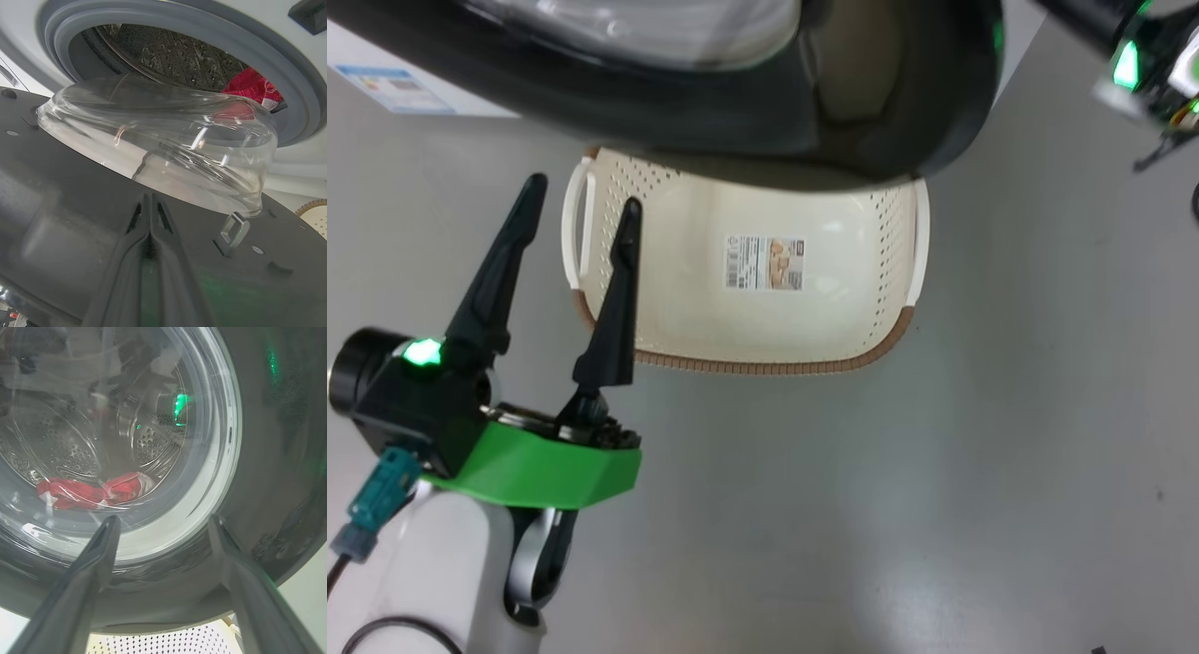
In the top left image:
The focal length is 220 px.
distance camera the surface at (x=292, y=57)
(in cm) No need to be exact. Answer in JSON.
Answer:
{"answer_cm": 14}
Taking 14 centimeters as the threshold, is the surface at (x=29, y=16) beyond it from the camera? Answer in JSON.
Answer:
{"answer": true}
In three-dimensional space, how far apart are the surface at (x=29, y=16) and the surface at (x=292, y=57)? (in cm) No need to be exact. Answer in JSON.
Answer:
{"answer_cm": 23}
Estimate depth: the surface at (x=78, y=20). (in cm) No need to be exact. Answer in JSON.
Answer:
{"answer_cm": 18}
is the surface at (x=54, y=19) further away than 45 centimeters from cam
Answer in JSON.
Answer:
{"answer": false}
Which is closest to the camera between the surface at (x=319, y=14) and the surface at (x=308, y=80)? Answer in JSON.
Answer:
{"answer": "surface at (x=319, y=14)"}
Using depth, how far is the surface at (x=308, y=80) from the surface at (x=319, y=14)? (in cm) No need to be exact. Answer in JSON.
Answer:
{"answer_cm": 5}
